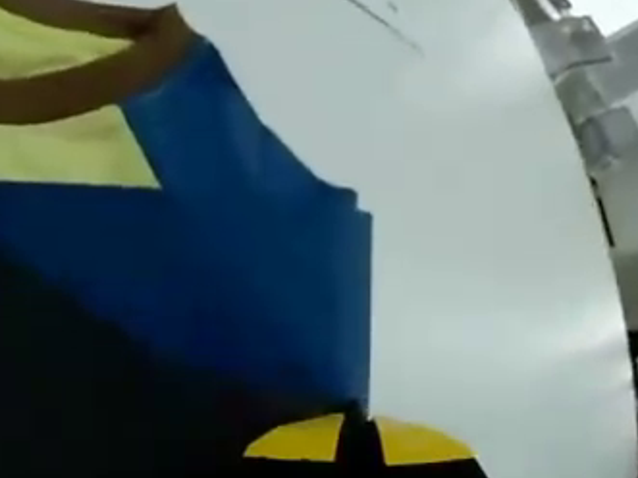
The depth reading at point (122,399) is 9.3 cm.
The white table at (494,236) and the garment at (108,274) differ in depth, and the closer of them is the garment.
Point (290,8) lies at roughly 20.6 cm from the camera.
